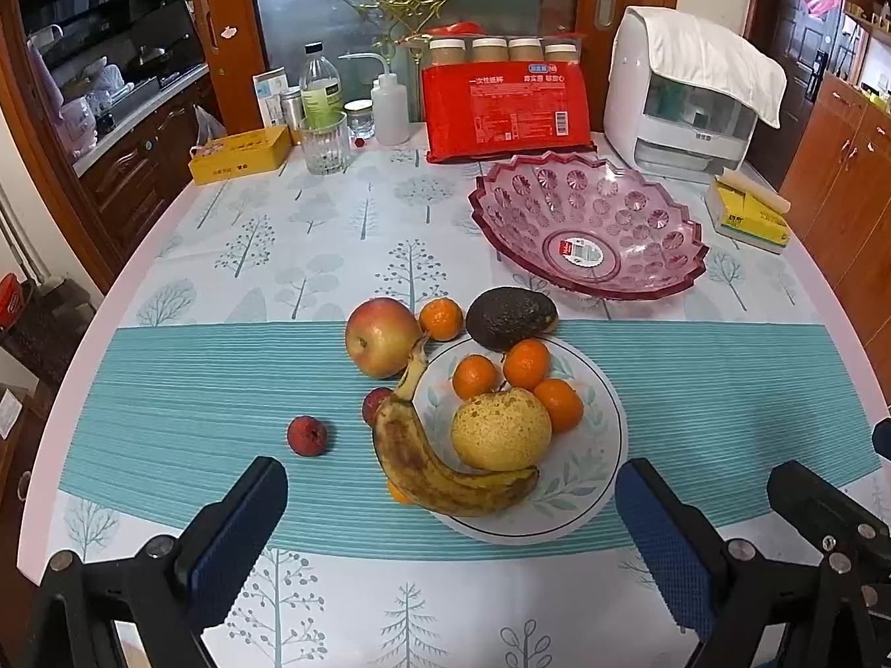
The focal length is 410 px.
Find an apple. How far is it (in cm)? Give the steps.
Position in the image: (380, 337)
Opposite edges: (356, 363), (409, 310)
Span in pixels = sqrt((409 - 356)^2 + (363 - 310)^2) = 75 px
Real span: about 6.4 cm
Distance from the camera = focal length * real span / span in pixels = 410 * 6.4 / 75 = 35.0 cm
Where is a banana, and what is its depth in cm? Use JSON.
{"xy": [443, 479], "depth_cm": 25.8}
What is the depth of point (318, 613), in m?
0.25
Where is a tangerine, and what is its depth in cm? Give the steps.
Position in the image: (525, 363)
Opposite edges: (508, 382), (545, 346)
Span in pixels = sqrt((545 - 508)^2 + (382 - 346)^2) = 52 px
Real span: about 4.4 cm
Distance from the camera = focal length * real span / span in pixels = 410 * 4.4 / 52 = 34.7 cm
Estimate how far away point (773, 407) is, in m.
0.34
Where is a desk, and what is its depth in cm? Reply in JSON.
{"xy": [714, 324], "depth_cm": 40.3}
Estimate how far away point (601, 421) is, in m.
0.34
